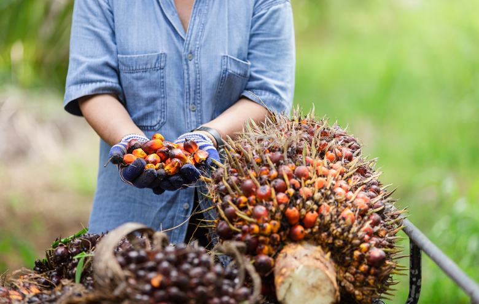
Prompt: Quick one: the work glove at (189, 168) nearer the lens than the rolled sleeve cuff at (86, 91)? Answer yes or no.
Response: Yes

Prompt: How distant is the work glove at (189, 168) from the blue and white glove at (136, 167) in inches? Reply in plain English.
Response: A straight line from the blue and white glove at (136, 167) to the work glove at (189, 168) would be 3.7 inches long.

Prompt: I'd like the distance from the camera to the blue and white glove at (136, 167). (in inches) Reply in plain English.
Response: Measured from the camera, the blue and white glove at (136, 167) is 38.3 inches away.

Prompt: Camera-wise, the spiky palm bunch at (308, 200) or point (254, 28), which is closer? Reply in plain English.
Response: When the spiky palm bunch at (308, 200) and point (254, 28) are compared by distance to the camera, the closer is the spiky palm bunch at (308, 200).

Prompt: Estimate the camera's range to the shirt chest pocket at (144, 88). (in inches) Reply in plain English.
Response: The shirt chest pocket at (144, 88) has a depth from the camera of 48.1 inches.

